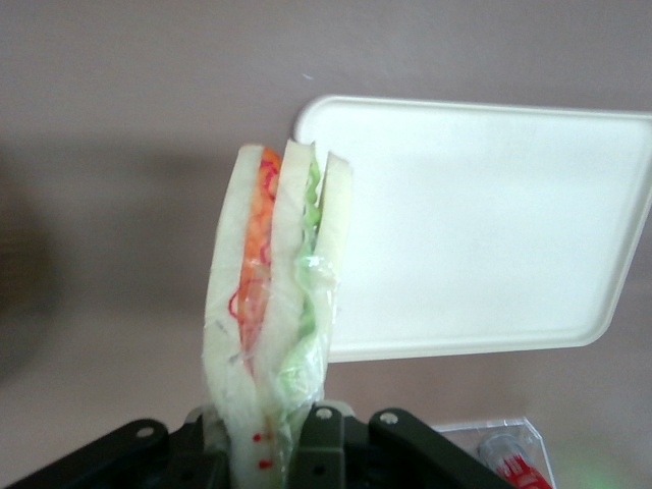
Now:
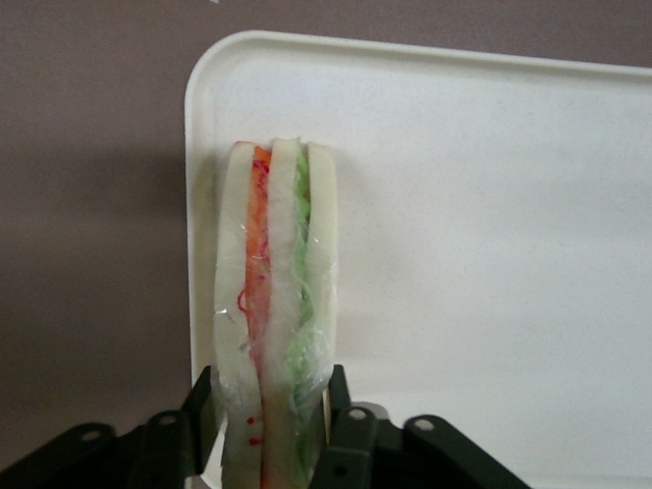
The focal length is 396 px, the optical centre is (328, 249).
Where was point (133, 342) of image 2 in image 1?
hidden
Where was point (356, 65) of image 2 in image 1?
[387, 111]
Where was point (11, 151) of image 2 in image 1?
[198, 164]
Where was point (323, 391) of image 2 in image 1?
moved
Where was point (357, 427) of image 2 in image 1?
on the gripper
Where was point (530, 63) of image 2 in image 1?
[475, 107]
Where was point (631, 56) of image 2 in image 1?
[524, 102]
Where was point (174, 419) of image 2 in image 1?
on the gripper
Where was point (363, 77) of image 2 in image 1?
[390, 117]
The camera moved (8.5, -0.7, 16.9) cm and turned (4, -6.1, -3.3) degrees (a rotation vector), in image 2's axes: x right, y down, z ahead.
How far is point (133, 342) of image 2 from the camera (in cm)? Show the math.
In image 1: hidden, so can't triangulate
Depth ≈ 23.0 cm
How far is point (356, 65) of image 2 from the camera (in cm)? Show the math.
In image 1: (387, 111)
Lens distortion: small
With the camera's turn undone = (387, 111) rotated by (-4, 6.1, 3.3) degrees = (436, 143)
Disparity in x = 436 - 356 = 80 px
Pixels from centre = 436 - 328 = 108 px
Depth = (focal length × move right - pixels from centre × move ahead) / disparity = (396 × 8.5 - 108 × 16.9) / 80 = (3366 - 1825.2) / 80 = 1540.8 / 80 = 19.3 cm
